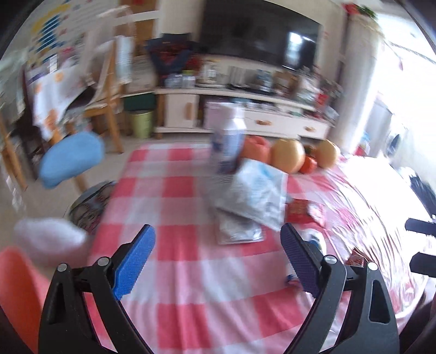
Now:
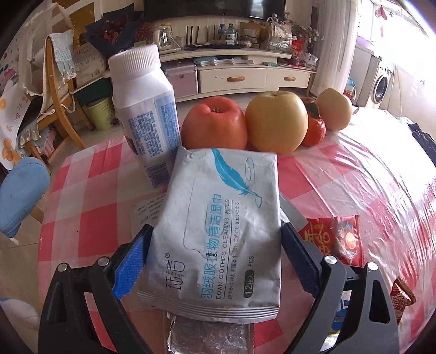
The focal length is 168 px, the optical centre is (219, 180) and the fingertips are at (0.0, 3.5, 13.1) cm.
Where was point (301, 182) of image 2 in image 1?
[295, 188]
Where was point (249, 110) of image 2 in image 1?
[273, 147]
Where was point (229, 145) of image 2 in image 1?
[262, 161]
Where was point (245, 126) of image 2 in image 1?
[270, 154]
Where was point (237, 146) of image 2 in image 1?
[266, 163]
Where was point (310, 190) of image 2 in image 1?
[299, 193]
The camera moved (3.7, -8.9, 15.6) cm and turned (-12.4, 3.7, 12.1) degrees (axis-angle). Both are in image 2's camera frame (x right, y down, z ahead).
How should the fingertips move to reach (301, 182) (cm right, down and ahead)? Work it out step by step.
In image 1: (295, 188)
Lens distortion: small
Corrected for the turn = (295, 188) rotated by (12.4, -3.7, -12.1) degrees = (280, 137)
Parallax in y = 137 − 182 = -45 px
Pixels from centre = 137 − 180 = -43 px
Depth = (focal length × move down − pixels from centre × move ahead) ÷ parallax = (168 × (-8.9) − (-43) × 15.6) ÷ (-45) = (-1495.2 − (-670.8)) ÷ (-45) = -824.4 ÷ (-45) = 18.3 cm
Right of the camera ≈ 9.8 cm
Down from the camera ≈ 0.2 cm
Offset = (right, down, depth) − fingertips = (9.8, 0.2, 18.3) − (0.0, 3.5, 13.1) = (9.8, -3.3, 5.2) cm
Would the fingertips close on that exact spot? no
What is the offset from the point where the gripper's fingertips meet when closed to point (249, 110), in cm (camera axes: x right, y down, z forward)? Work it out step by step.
In image 1: (273, 147)
Lens distortion: small
Corrected for the turn = (273, 147) rotated by (12.4, -3.7, -12.1) degrees = (252, 98)
Parallax in y = 98 − 110 = -12 px
Pixels from centre = 98 − 180 = -82 px
Depth = (focal length × move down − pixels from centre × move ahead) ÷ parallax = (168 × (-8.9) − (-82) × 15.6) ÷ (-12) = (-1495.2 − (-1279.2)) ÷ (-12) = -216 ÷ (-12) = 18.0 cm
Right of the camera ≈ 3.5 cm
Down from the camera ≈ -8.0 cm
Offset = (right, down, depth) − fingertips = (3.5, -8.0, 18.0) − (0.0, 3.5, 13.1) = (3.5, -11.5, 4.9) cm
Would the fingertips close on that exact spot? no
